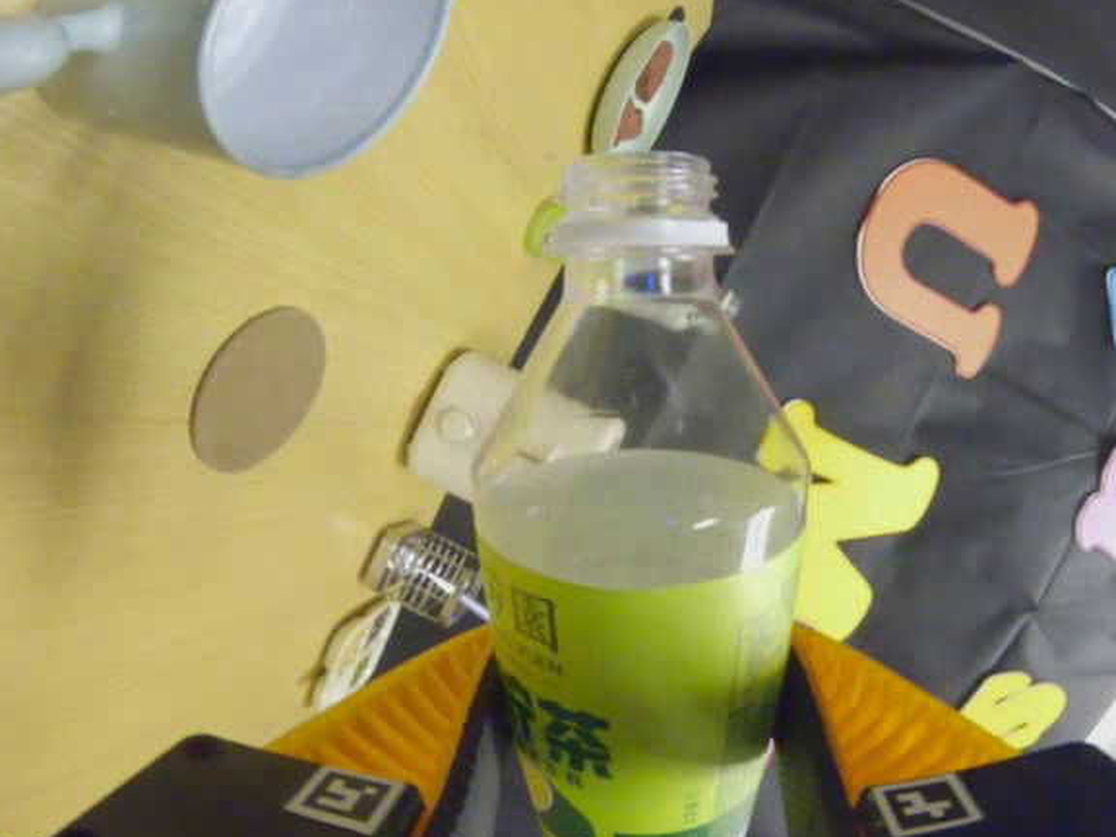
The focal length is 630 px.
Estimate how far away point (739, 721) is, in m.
0.105
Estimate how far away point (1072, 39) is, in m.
0.710
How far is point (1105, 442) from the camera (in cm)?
87.4
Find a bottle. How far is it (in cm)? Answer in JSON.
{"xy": [640, 518], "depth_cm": 9.7}
